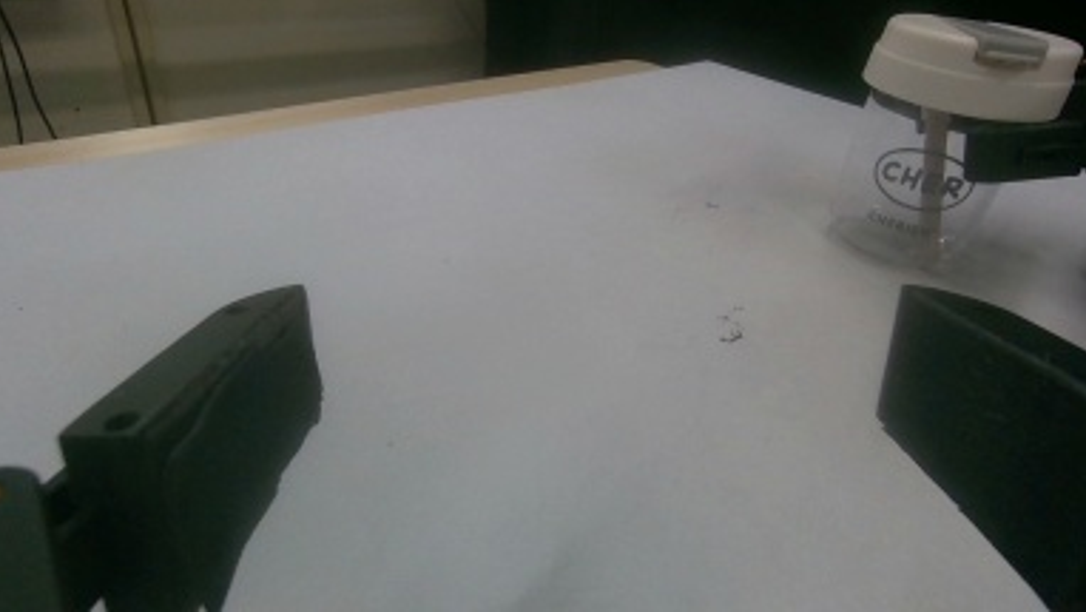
the white lid width (real) (m): 0.043
the white lid camera distance (m): 0.269
